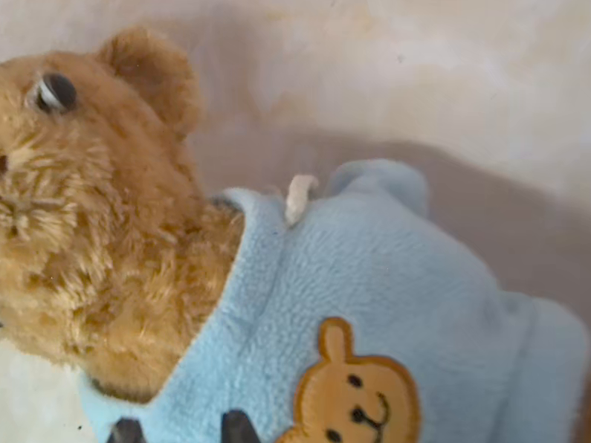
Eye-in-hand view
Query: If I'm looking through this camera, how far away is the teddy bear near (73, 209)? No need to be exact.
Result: That's 0.14 metres.
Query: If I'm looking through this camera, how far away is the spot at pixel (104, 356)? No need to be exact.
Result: That's 0.15 metres.
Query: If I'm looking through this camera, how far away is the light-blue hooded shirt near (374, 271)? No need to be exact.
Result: That's 0.15 metres.
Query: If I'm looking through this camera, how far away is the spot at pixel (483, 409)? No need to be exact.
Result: That's 0.14 metres.
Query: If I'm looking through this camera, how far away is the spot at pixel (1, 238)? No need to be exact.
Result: That's 0.14 metres.
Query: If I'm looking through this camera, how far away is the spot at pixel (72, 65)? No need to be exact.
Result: That's 0.17 metres.
